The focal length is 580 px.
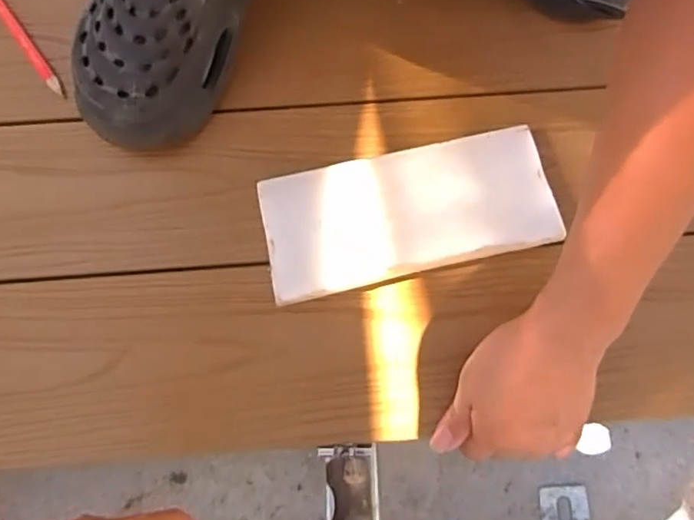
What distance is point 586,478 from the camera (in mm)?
540

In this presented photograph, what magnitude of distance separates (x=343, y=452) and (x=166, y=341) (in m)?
0.159

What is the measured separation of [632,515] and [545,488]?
0.083 meters

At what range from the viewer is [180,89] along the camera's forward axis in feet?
1.585

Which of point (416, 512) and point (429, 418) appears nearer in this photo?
point (429, 418)

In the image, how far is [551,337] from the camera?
0.347 m

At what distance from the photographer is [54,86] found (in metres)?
0.534

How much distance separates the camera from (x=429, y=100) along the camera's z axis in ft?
1.647

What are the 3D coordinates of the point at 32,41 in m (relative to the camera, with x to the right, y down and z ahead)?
(-0.287, -0.204, 0.551)

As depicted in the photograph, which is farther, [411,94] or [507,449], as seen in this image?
[411,94]

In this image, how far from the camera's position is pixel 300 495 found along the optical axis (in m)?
0.565

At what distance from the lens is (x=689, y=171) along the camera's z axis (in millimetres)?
287

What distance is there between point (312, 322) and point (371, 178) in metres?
0.124

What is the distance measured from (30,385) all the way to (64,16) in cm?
33.3

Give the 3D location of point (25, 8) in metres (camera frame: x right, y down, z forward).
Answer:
(-0.302, -0.240, 0.565)

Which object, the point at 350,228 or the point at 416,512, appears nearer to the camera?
the point at 350,228

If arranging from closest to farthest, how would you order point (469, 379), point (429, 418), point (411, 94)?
point (469, 379) < point (429, 418) < point (411, 94)

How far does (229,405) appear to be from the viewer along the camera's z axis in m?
0.450

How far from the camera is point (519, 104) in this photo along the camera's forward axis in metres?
0.492

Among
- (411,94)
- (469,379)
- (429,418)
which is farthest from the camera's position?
(411,94)

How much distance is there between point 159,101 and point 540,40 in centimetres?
34.3

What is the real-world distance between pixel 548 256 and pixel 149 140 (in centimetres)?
33.4

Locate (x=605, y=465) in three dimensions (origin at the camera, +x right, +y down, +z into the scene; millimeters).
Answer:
(246, 194, 543)
